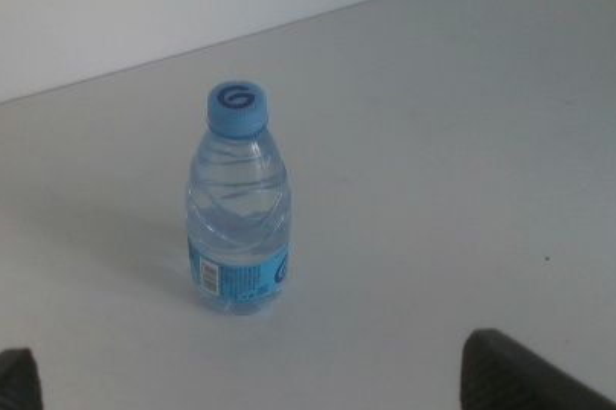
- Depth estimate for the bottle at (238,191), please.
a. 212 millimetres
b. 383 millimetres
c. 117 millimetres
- b
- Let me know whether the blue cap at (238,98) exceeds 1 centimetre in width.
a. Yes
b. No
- a
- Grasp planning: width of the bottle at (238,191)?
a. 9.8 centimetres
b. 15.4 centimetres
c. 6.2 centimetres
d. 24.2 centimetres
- c
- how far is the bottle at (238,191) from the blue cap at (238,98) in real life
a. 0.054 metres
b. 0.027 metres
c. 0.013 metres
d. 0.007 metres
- a
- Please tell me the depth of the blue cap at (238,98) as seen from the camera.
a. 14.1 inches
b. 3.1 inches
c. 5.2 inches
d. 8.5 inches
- a
